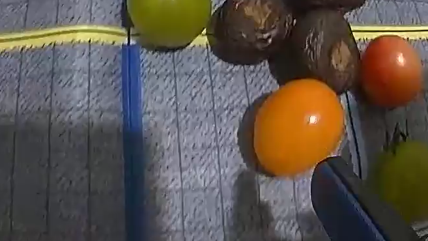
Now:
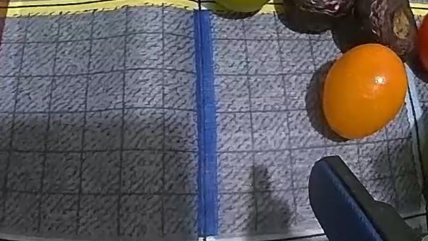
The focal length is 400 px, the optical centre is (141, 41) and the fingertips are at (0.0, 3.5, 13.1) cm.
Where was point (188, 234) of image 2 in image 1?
out of view
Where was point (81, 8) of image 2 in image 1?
[10, 45]
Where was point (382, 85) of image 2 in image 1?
[314, 123]
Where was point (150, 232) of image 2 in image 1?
out of view
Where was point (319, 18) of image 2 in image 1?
[252, 52]
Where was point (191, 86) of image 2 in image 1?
[117, 125]
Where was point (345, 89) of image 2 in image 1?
[276, 127]
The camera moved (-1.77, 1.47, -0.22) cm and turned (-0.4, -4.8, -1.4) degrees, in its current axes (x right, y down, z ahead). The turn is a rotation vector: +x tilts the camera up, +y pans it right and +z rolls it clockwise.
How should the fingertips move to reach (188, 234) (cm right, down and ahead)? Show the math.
Same point in image 1: out of view, so can't triangulate
Depth by eye ~ 13.8 cm
Right of the camera ~ 1.8 cm
Down from the camera ~ 7.3 cm
Offset = (right, down, depth) - fingertips = (1.8, 7.3, 13.8) - (0.0, 3.5, 13.1) = (1.8, 3.8, 0.7) cm
Between the fingers? no
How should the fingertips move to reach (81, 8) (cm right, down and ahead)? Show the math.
Same point in image 1: (10, 45)
Lens distortion: too large to triangulate
Depth by eye ~ 18.7 cm
Right of the camera = (x - centre x) * depth / focal length = (81 - 141) * 18.7 / 400 = -2.8 cm
Down from the camera = (y - centre y) * depth / focal length = (8 - 41) * 18.7 / 400 = -1.5 cm
Offset = (right, down, depth) - fingertips = (-2.8, -1.5, 18.7) - (0.0, 3.5, 13.1) = (-2.8, -5.0, 5.6) cm
Between the fingers? no
